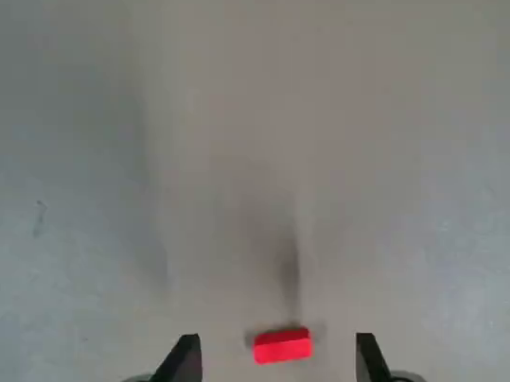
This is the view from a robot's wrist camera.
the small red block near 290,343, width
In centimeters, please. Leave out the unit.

1.5

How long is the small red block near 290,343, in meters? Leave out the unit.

0.031

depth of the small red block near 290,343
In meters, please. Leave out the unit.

0.198

